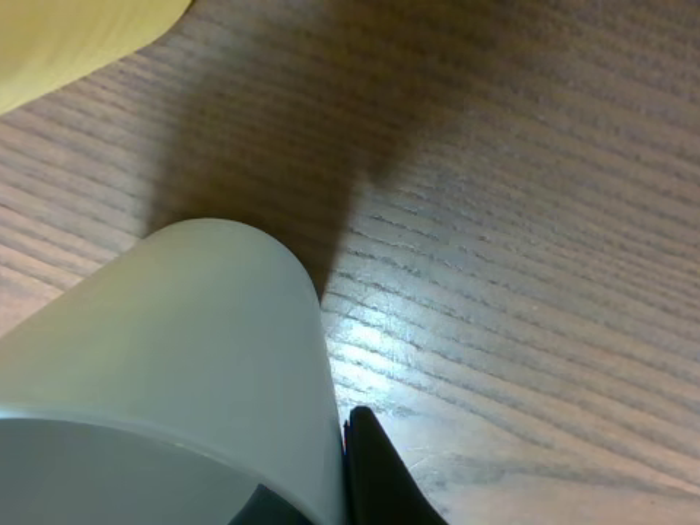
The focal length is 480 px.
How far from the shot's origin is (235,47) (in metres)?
0.109

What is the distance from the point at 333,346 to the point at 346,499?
0.251 ft

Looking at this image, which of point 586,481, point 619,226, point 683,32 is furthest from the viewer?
point 586,481

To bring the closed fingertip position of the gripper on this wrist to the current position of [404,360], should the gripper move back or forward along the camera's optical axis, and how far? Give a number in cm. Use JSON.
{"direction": "forward", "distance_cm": 5.3}

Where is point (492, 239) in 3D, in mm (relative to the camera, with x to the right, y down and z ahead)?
(38, -6, 128)

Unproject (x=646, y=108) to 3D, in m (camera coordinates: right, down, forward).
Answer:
(0.067, -0.035, 0.110)

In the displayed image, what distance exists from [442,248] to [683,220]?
0.195 ft

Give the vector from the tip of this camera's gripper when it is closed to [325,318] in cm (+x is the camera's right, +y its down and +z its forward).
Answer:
(-0.2, -1.7, 4.8)

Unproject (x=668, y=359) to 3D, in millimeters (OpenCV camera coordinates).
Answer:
(93, 28, 141)

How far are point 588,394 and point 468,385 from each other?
36 mm

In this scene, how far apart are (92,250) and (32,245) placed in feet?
0.064

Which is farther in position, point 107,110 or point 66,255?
point 66,255

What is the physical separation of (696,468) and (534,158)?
0.408ft

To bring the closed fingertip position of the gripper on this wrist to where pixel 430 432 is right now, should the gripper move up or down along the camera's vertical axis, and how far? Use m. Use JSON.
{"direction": "down", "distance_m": 0.023}

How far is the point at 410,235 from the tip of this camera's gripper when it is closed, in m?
0.058

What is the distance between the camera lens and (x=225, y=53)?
4.33 inches

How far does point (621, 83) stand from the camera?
10.8cm

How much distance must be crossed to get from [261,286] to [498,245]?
0.065m

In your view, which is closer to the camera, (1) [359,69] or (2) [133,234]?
(1) [359,69]

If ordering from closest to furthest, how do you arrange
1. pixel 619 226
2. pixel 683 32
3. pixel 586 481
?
pixel 683 32, pixel 619 226, pixel 586 481

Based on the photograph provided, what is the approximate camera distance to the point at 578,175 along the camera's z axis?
0.118 m

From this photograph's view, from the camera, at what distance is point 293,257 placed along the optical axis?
0.132 metres

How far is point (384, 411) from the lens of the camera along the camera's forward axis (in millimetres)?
159

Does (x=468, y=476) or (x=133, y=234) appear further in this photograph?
(x=468, y=476)

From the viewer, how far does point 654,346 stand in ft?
0.458

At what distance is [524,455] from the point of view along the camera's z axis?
0.163 metres

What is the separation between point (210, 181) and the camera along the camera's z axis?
4.93 inches
